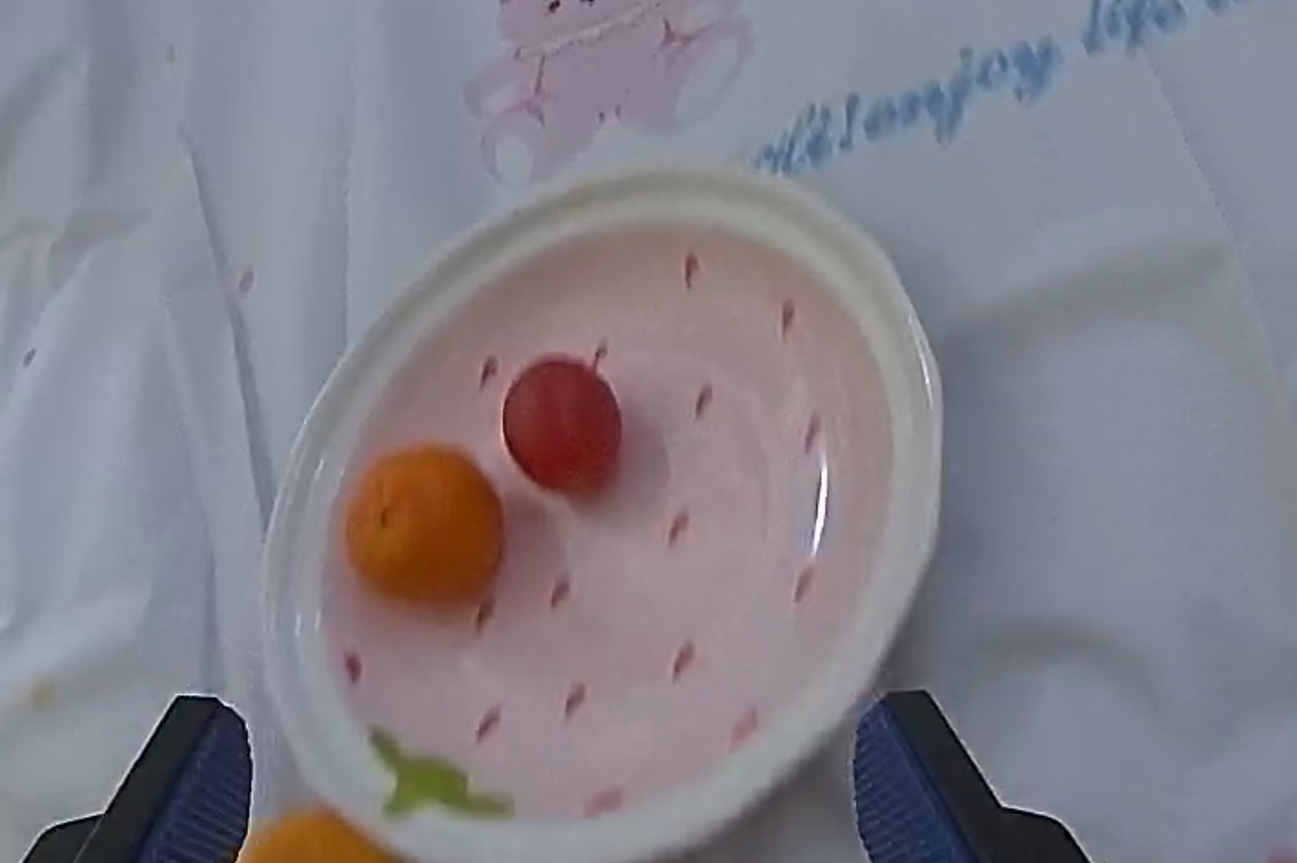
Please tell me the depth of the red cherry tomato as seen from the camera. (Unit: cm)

29.5cm

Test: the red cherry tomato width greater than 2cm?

yes

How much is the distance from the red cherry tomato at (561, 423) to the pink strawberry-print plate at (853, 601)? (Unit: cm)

9.3cm

